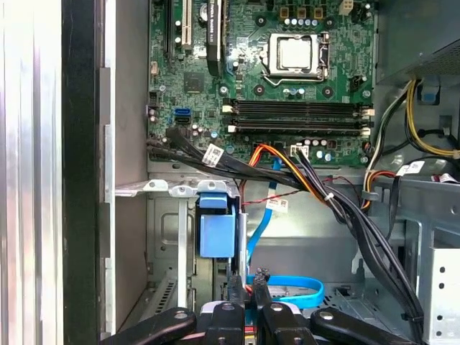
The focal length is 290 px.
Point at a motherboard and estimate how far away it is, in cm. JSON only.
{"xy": [246, 73], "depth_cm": 30.8}
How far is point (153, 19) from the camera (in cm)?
30.4
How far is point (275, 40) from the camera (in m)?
0.30
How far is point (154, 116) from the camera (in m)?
0.30
